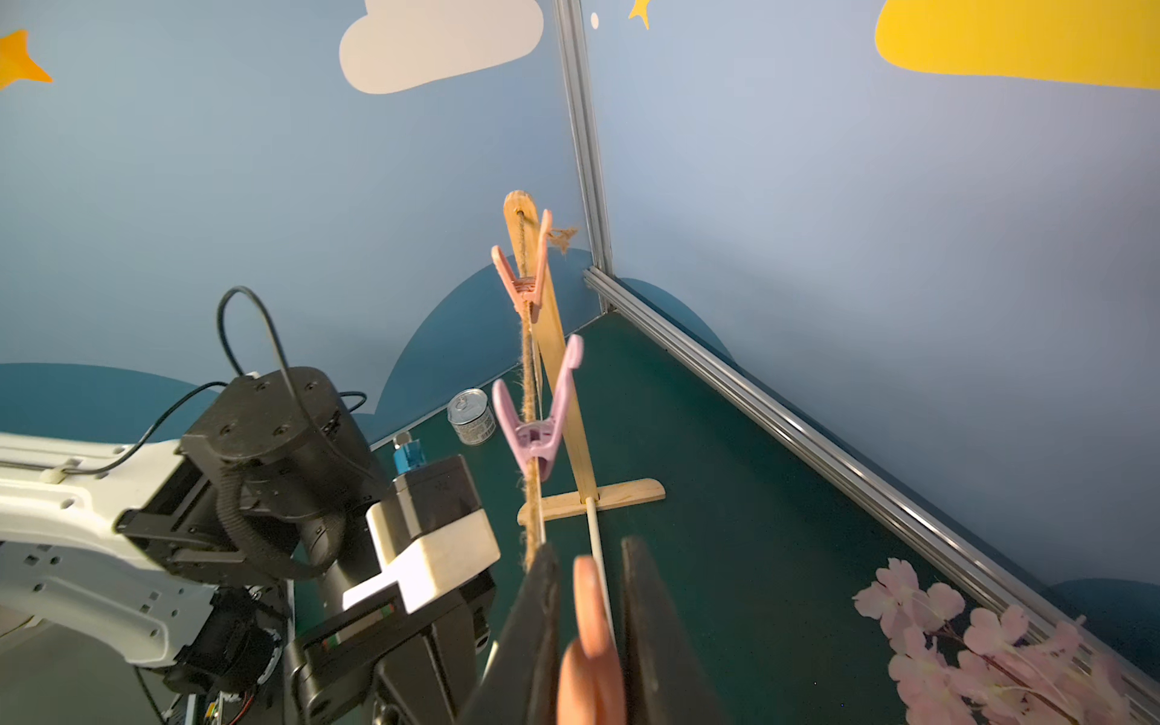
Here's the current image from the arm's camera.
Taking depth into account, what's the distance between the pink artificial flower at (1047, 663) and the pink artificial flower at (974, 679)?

about 4.3 cm

